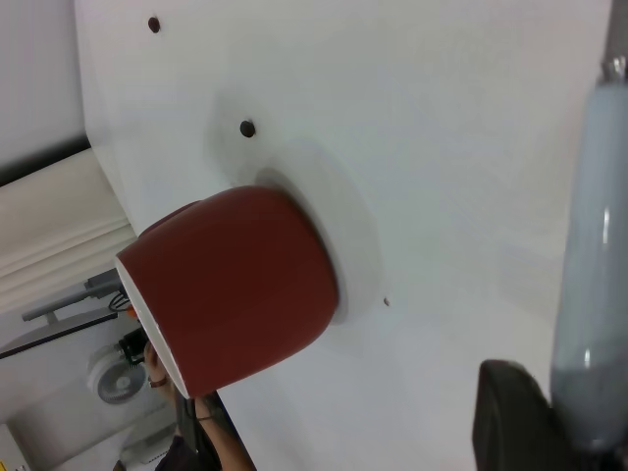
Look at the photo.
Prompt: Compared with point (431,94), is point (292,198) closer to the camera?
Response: No

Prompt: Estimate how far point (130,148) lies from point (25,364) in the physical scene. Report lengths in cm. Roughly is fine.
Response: 262 centimetres

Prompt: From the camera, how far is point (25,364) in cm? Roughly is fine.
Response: 287 centimetres

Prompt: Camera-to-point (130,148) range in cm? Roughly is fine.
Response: 62 centimetres

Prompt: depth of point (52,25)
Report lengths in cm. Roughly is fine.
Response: 59 centimetres

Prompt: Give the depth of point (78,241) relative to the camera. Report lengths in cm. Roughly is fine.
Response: 90 centimetres

